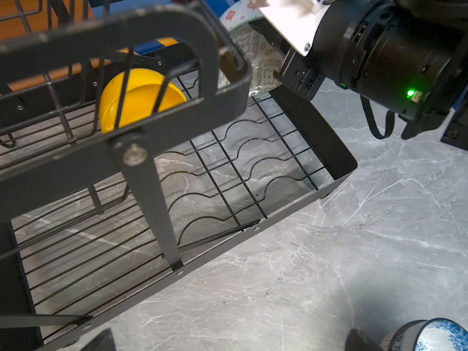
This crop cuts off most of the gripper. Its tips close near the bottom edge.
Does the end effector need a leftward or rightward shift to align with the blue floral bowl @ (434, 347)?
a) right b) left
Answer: a)
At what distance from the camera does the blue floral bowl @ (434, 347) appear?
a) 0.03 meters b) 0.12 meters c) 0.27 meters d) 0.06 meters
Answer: c)
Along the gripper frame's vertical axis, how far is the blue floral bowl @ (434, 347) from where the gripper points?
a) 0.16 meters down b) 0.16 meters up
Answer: a)
